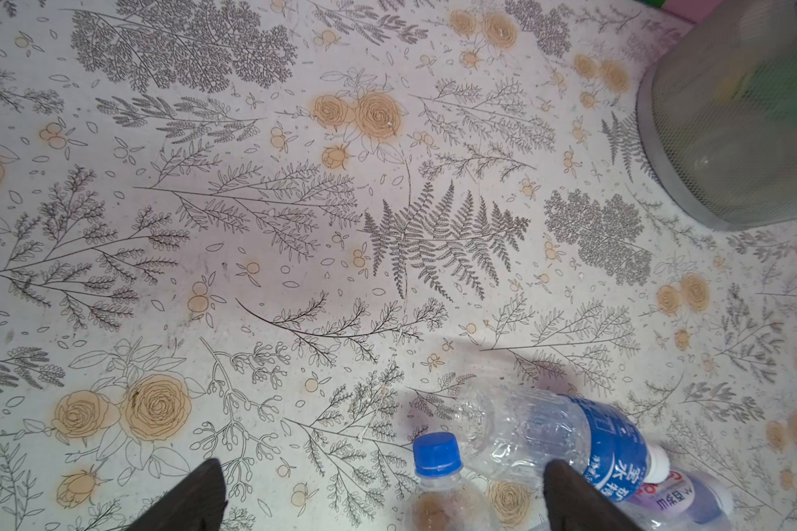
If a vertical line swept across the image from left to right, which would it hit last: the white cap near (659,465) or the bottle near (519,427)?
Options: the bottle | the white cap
the white cap
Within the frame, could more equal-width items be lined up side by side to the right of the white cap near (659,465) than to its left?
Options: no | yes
no
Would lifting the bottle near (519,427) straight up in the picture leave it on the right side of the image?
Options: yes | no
yes
